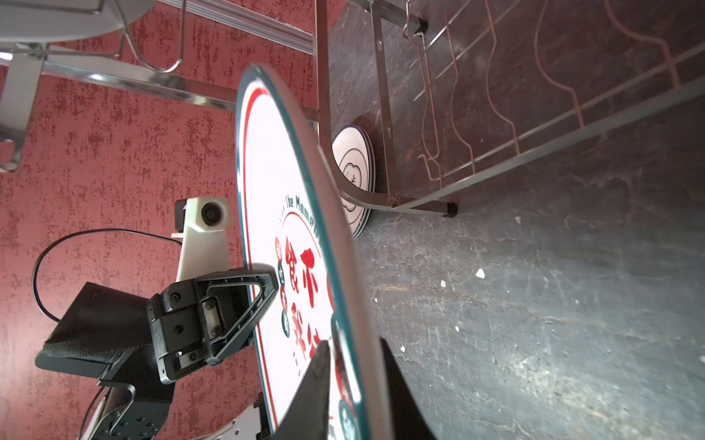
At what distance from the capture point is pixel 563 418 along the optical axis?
0.179 meters

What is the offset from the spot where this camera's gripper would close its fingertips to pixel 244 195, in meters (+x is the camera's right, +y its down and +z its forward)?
(-0.085, -0.066, 0.108)

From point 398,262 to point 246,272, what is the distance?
21.6 centimetres

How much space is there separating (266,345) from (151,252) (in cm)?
52.7

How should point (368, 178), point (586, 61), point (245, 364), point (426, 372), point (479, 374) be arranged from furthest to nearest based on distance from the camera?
point (245, 364) > point (368, 178) > point (426, 372) > point (479, 374) > point (586, 61)

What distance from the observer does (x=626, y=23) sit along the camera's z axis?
15.7cm

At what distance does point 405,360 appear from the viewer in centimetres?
32.9

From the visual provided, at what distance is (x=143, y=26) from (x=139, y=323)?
64.3 cm

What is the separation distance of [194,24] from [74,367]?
68.6 centimetres

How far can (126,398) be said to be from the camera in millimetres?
246

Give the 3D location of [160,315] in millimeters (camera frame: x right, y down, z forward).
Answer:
(-151, 75, 199)

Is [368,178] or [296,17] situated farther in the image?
[296,17]

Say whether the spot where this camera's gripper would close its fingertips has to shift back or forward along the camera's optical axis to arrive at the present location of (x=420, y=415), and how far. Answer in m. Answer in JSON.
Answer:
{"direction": "back", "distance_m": 0.034}

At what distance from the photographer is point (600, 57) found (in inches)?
6.60

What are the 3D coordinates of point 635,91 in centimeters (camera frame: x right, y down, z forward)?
(17.8, -7.2, 15.2)

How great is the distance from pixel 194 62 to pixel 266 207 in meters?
0.629

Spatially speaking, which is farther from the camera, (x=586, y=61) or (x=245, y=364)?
(x=245, y=364)

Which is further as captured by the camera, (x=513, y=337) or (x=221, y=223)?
(x=221, y=223)

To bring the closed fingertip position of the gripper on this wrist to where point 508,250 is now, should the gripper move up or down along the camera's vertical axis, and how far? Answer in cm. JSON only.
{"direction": "up", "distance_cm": 2.2}

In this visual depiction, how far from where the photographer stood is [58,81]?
497 millimetres

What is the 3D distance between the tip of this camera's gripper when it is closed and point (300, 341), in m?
0.066

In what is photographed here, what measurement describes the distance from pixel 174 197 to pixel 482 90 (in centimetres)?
65.1

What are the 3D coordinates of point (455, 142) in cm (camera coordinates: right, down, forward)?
(11.8, -7.5, 27.2)

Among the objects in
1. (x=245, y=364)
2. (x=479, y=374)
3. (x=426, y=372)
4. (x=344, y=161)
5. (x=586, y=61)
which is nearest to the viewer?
(x=586, y=61)

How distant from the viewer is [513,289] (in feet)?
0.695

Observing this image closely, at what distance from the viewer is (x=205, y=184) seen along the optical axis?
24.28 inches

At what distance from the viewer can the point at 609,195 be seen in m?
0.161
